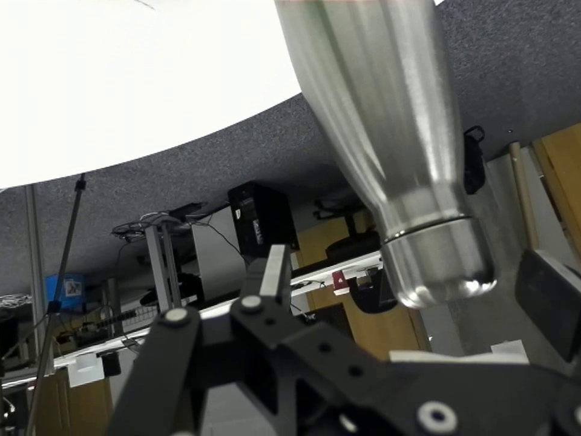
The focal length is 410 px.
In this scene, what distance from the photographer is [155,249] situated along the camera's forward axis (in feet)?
9.65

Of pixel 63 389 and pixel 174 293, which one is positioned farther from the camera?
pixel 63 389

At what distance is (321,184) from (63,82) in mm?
2693

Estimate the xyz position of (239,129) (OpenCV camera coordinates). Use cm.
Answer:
(-23.8, -42.4, 199.2)

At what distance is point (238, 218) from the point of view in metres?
2.65

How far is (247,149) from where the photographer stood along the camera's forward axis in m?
2.21

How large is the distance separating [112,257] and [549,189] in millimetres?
3562

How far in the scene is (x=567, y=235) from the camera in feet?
10.17

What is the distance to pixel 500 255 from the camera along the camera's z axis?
2983mm

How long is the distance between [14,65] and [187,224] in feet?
9.31

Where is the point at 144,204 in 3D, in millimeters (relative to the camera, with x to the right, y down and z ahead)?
(-887, -84, 2590)

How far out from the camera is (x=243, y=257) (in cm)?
265.9

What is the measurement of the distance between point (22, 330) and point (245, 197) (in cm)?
363.7

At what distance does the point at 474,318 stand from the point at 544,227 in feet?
3.12

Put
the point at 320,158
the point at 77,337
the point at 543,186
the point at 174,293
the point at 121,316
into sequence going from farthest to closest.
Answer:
the point at 77,337
the point at 121,316
the point at 543,186
the point at 174,293
the point at 320,158

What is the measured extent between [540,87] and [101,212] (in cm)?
268.8

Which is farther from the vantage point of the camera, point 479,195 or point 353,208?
point 353,208

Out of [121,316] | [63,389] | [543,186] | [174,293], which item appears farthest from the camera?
[63,389]

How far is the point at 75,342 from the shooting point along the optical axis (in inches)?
151.52

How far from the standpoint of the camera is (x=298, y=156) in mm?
2448

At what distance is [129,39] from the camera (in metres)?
0.33

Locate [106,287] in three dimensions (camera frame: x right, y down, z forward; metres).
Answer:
(-1.809, 0.692, 4.206)

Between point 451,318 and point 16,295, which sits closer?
point 451,318
